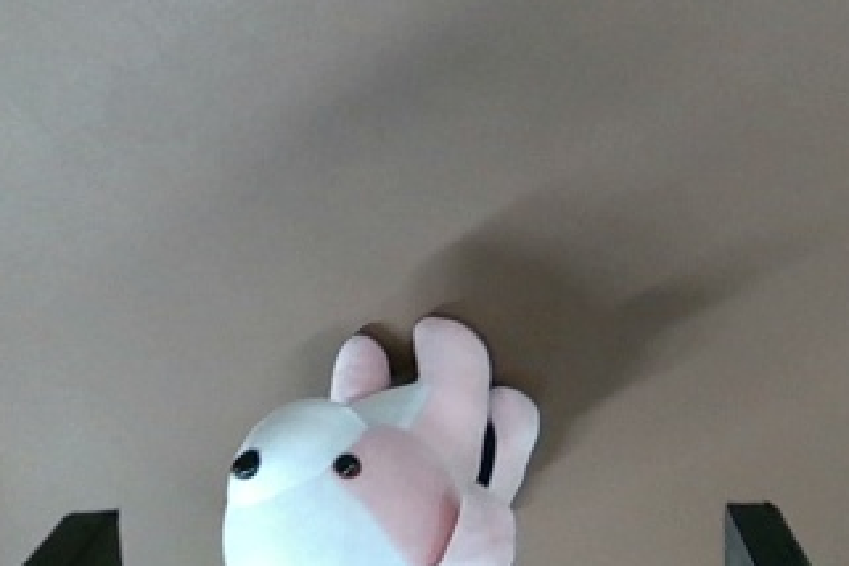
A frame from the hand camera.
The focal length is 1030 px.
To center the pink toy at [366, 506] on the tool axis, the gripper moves 4 cm left and 11 cm down.
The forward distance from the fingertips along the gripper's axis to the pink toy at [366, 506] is 24 cm.
